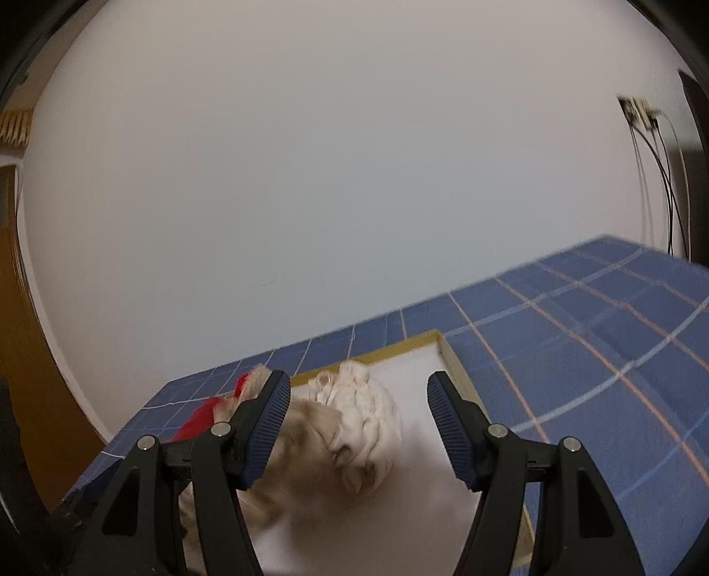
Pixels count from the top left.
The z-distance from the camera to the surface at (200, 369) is 548 mm.
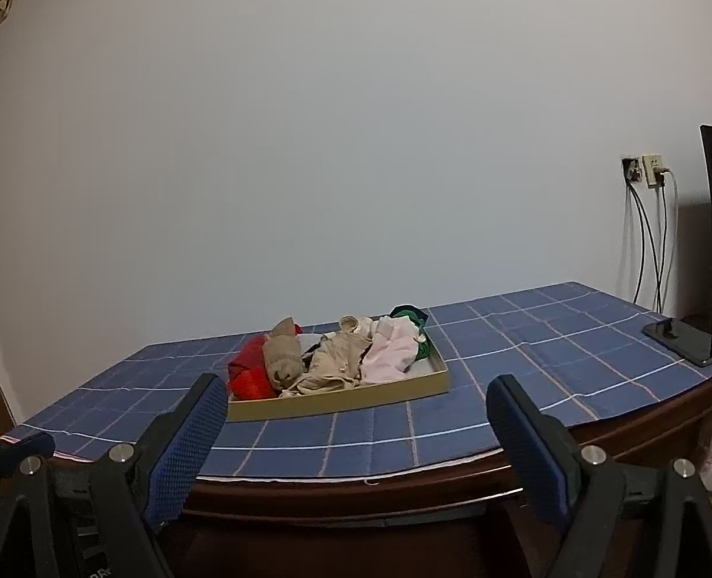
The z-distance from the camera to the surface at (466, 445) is 303 mm.
